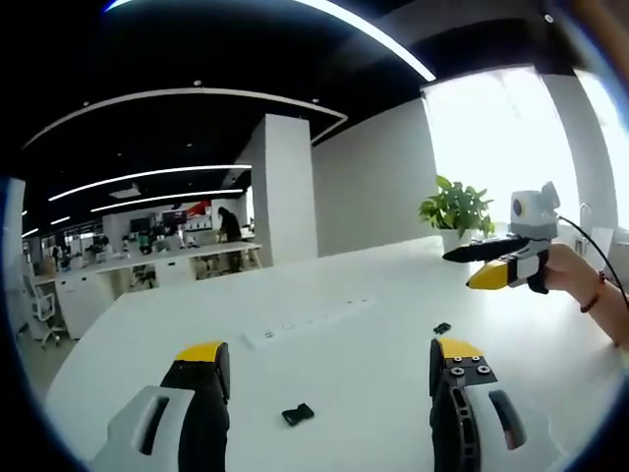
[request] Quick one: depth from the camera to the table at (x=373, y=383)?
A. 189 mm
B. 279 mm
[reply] A.
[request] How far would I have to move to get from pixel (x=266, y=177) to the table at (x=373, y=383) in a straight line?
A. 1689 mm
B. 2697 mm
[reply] B.
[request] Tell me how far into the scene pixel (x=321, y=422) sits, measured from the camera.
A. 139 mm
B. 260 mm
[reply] A.
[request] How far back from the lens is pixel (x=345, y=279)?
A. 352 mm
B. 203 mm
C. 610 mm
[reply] C.
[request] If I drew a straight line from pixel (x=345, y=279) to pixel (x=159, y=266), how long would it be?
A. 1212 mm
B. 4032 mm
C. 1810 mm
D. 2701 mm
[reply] C.
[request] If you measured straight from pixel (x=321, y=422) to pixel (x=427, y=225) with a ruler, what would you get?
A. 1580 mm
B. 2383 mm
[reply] B.
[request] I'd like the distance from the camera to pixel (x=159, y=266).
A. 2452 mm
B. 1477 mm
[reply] B.
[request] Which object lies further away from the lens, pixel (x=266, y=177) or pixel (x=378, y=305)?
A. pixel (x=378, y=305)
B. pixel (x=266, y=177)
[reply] B.
